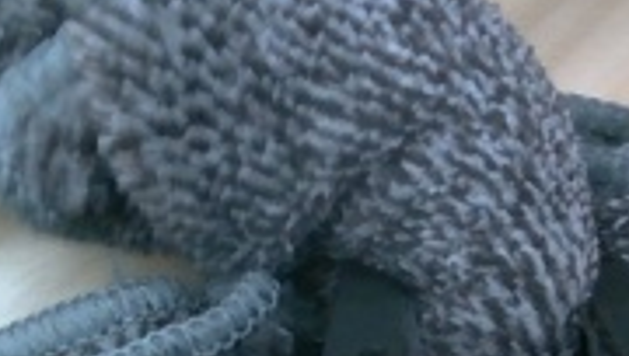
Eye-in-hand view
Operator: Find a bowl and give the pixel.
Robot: No bowl in this image
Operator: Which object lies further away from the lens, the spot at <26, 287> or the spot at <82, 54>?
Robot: spot at <26, 287>
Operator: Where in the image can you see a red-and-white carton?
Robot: Not in view
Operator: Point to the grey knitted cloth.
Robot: <365, 134>
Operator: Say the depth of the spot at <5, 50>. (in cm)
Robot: 8.0
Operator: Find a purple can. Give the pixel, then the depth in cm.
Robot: Not in this picture
